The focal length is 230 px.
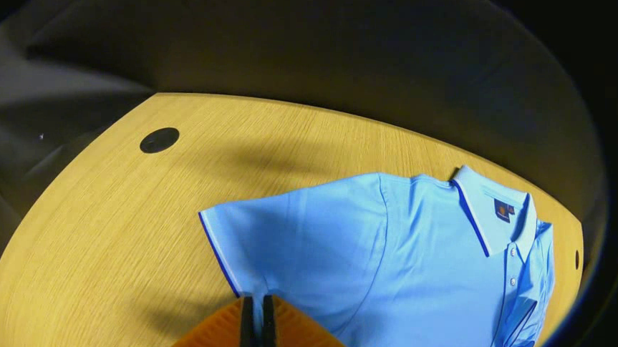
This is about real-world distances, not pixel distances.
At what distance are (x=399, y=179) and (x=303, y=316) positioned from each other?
177 mm

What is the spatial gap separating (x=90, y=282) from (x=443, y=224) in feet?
1.10

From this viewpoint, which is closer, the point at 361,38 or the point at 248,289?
the point at 248,289

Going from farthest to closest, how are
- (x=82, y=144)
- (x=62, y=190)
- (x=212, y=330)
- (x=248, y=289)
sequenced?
1. (x=82, y=144)
2. (x=62, y=190)
3. (x=248, y=289)
4. (x=212, y=330)

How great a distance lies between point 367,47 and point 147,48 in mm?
271

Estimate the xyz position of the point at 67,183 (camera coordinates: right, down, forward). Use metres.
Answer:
(-0.300, 0.001, 0.168)

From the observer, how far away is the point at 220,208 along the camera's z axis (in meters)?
0.18

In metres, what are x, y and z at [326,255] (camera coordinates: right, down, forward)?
(0.016, 0.069, 0.164)

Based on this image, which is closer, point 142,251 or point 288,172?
point 142,251

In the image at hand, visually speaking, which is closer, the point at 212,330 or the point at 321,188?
the point at 212,330

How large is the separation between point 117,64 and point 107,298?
37.3 cm

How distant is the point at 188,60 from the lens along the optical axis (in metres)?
0.24

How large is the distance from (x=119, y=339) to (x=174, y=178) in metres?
0.18

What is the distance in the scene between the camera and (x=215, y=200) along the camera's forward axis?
180 mm

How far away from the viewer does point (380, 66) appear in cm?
21.1

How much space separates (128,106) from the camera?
1.056 ft

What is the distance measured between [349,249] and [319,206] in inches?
1.89

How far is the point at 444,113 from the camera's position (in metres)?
0.24

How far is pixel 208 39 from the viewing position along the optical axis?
20.2cm

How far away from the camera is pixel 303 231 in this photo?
0.578 feet

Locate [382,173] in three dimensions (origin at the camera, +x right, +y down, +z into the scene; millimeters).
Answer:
(75, -1, 227)

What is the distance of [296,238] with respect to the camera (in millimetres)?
171

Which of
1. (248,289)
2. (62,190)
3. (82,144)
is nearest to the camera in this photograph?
(248,289)
